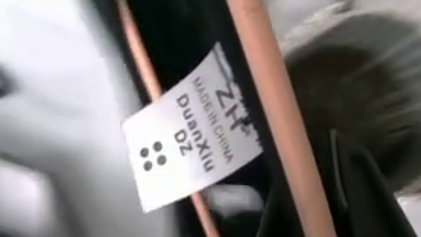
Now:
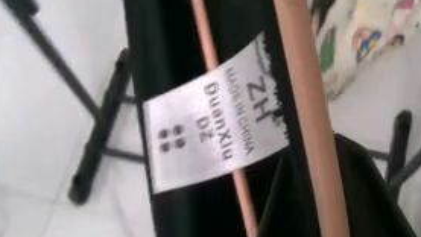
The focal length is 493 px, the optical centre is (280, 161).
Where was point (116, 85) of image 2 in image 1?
out of view
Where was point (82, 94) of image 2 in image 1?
out of view
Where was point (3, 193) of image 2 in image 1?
out of view
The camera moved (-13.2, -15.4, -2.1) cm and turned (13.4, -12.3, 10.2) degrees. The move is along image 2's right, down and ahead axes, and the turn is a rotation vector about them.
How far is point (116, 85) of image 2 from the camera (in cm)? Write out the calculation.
In image 1: out of view, so can't triangulate
Estimated depth ≈ 122.4 cm
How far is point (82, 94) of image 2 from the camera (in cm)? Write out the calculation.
In image 1: out of view, so can't triangulate
Estimated depth ≈ 105.1 cm
